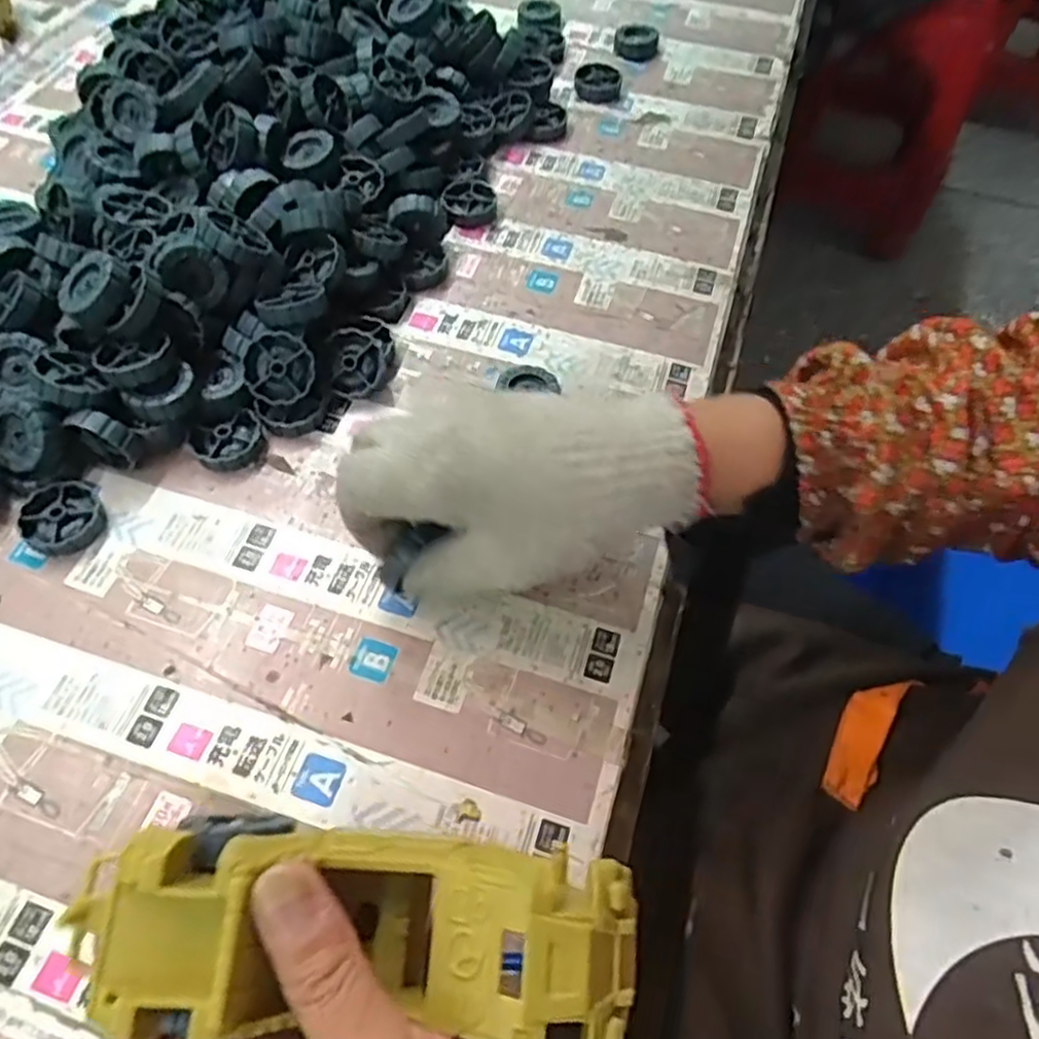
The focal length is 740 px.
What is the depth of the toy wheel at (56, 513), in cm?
38.5
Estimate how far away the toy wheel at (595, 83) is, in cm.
57.9
